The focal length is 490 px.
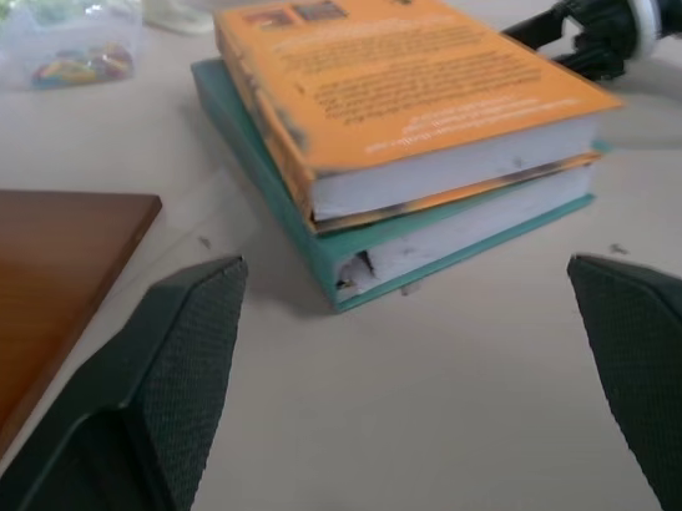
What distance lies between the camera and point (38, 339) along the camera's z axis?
20.8cm

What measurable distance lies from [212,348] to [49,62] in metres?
0.458

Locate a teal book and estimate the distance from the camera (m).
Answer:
(228,114), 0.301 m

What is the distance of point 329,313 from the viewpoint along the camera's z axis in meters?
0.216

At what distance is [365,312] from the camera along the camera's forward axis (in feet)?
0.706

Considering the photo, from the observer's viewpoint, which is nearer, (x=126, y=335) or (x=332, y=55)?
(x=126, y=335)

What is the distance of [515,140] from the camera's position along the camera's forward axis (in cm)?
21.9

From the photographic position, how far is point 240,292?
10.0 centimetres

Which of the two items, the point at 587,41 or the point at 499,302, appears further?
the point at 587,41

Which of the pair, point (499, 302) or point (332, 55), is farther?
point (332, 55)

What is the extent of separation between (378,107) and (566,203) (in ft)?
0.378

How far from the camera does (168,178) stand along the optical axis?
0.307 meters

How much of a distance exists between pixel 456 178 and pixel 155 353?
18.1 cm

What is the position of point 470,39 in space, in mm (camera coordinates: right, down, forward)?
(81, -135, 298)

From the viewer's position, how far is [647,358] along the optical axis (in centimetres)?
7.4

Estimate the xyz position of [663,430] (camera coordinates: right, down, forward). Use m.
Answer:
(0.048, 0.026, 0.070)

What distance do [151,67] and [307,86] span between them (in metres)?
0.256

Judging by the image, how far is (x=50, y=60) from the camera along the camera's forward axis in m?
0.434
